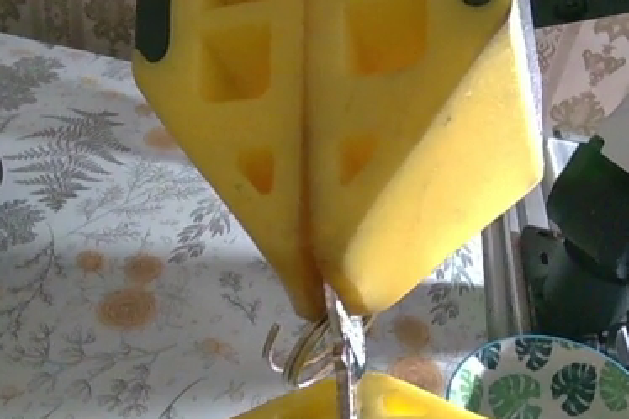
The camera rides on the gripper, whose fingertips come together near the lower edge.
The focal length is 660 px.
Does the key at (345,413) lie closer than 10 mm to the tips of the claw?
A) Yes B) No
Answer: B) No
